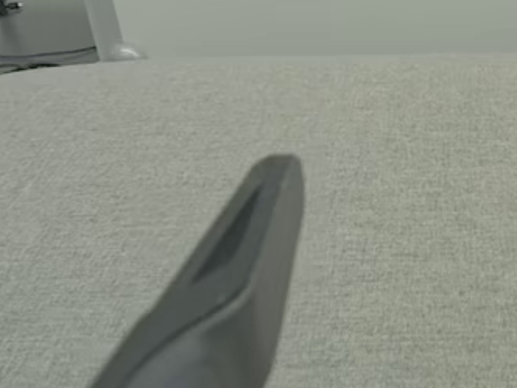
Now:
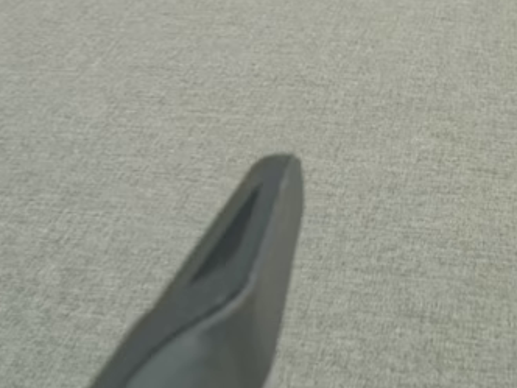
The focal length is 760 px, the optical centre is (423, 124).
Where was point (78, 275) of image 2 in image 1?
out of view
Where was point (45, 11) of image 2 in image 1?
out of view
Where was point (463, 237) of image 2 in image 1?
[388, 322]
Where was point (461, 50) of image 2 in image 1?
[379, 137]
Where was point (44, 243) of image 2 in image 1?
out of view
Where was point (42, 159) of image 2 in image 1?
out of view
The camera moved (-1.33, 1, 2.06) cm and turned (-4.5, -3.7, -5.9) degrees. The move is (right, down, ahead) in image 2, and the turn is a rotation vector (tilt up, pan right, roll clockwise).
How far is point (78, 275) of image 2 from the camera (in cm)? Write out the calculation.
In image 1: out of view, so can't triangulate
Depth ~ 22.4 cm
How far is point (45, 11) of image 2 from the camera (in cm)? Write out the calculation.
In image 1: out of view, so can't triangulate
Depth ~ 36.3 cm
